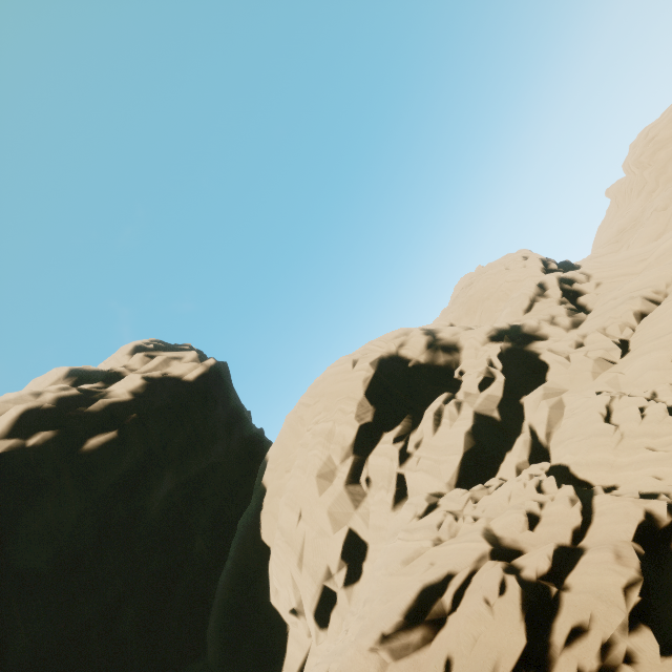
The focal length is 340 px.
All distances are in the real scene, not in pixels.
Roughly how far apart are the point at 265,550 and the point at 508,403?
48.8 feet

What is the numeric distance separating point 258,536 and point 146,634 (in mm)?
6954

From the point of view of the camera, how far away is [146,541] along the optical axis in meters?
20.6

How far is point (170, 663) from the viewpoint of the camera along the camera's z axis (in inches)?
646

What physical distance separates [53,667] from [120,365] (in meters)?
25.3

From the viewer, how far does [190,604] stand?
61.3ft

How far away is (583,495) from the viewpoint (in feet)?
31.0

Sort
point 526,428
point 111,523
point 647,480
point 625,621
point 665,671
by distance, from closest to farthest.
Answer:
point 665,671, point 625,621, point 647,480, point 526,428, point 111,523

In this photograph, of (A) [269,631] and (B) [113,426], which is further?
(B) [113,426]

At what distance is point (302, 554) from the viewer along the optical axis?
45.8ft

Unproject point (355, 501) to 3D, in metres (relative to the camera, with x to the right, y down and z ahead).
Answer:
(0.83, 7.04, 14.30)

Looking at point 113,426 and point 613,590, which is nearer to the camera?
point 613,590

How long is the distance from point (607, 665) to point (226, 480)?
2604 centimetres

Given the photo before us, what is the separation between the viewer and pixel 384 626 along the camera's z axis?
7.03 metres

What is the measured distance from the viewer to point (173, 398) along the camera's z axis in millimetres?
29109

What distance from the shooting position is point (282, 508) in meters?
15.9

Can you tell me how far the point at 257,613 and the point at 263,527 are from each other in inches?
141

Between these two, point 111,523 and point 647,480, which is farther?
point 111,523

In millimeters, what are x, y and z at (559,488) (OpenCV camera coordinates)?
(6526, 4469, 9828)

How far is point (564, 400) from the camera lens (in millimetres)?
16406

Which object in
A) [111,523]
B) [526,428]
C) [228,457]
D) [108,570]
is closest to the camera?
[526,428]

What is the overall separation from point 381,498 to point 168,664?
45.6 ft

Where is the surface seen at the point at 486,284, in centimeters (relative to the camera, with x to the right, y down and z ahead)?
(1777, -613, 3962)
